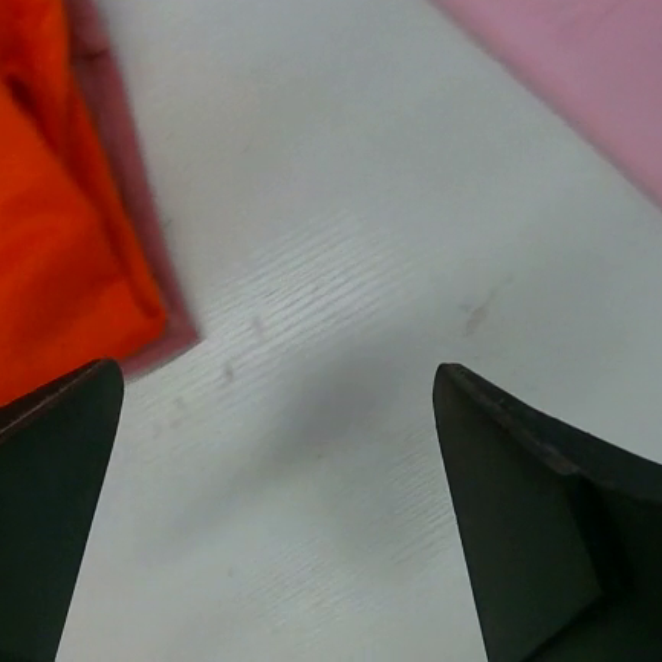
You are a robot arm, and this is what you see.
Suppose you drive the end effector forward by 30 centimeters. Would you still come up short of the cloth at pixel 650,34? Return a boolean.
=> False
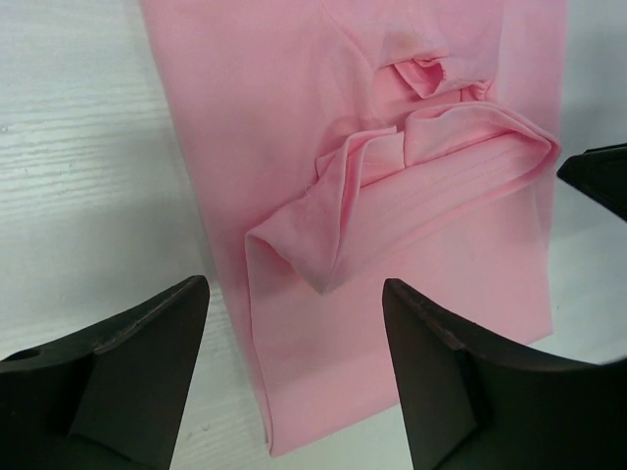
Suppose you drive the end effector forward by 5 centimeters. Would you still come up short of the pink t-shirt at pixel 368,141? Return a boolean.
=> True
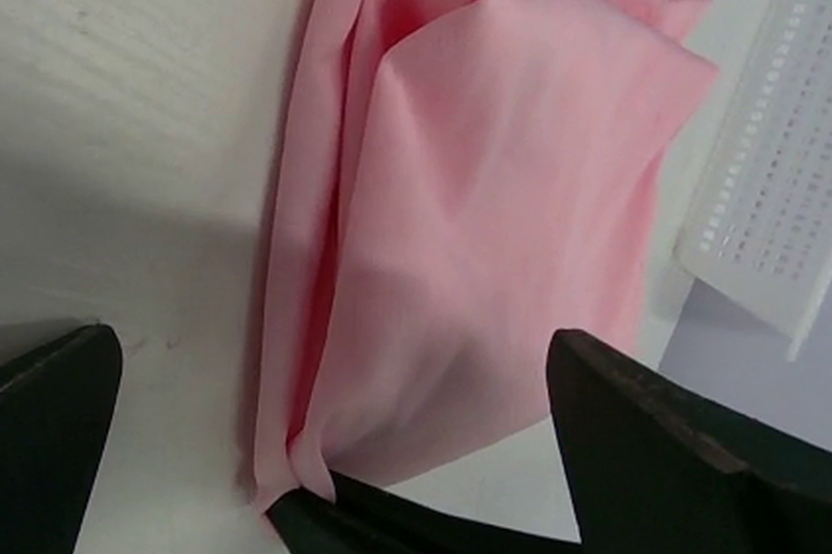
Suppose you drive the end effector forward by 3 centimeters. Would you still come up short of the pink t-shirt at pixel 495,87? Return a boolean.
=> True
